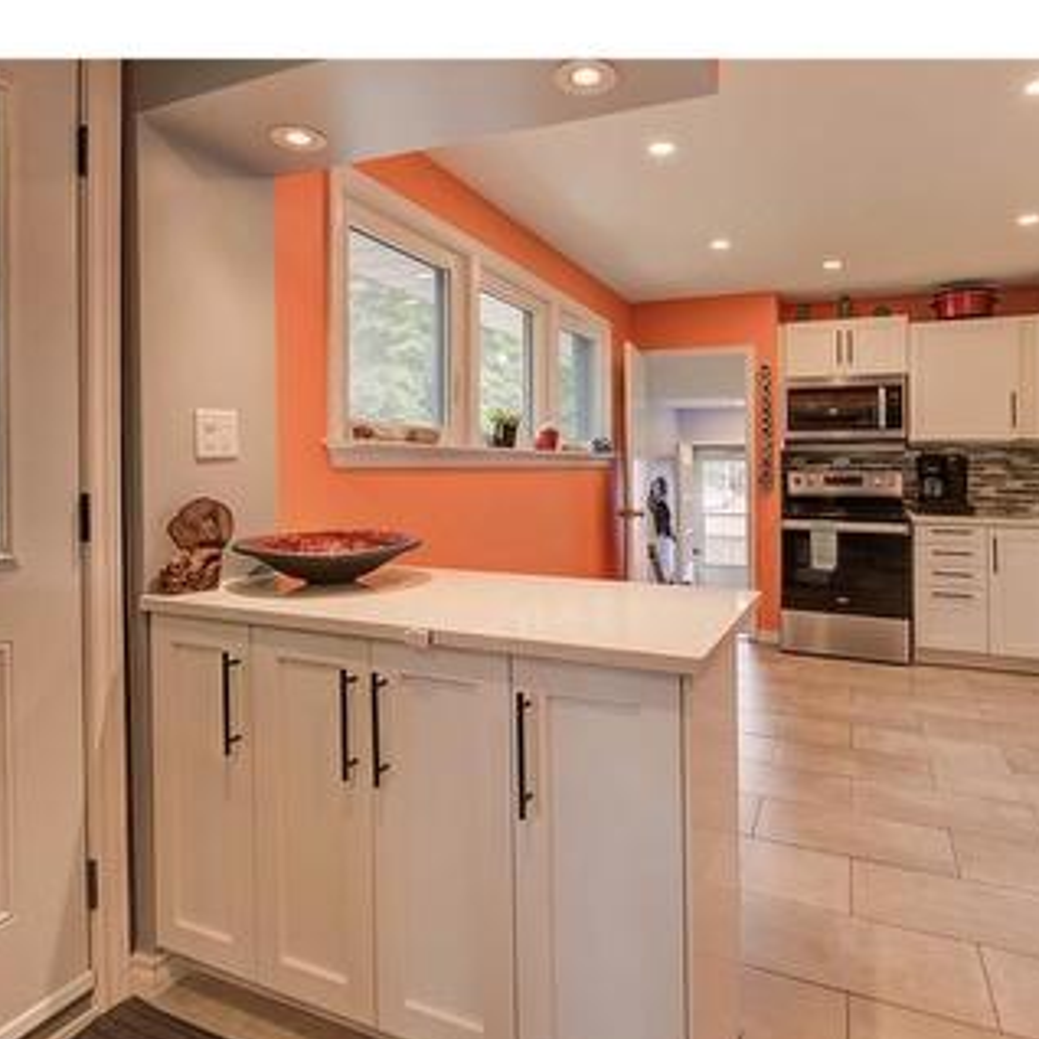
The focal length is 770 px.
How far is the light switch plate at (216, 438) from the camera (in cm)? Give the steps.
Edges: (216, 408), (216, 462)
Real span ≈ 13.3 cm
Span in pixels = 462 − 408 = 54 px
Depth = focal length × real span ÷ span in pixels = 770 × 13.3 ÷ 54 = 189.6 cm
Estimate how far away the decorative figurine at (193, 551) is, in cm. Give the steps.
Edges: (208, 496), (183, 593)
Real span ≈ 23.3 cm
Span in pixels = √((208 − 183)² + (593 − 496)²) = 100 px
Depth = focal length × real span ÷ span in pixels = 770 × 23.3 ÷ 100 = 179.4 cm
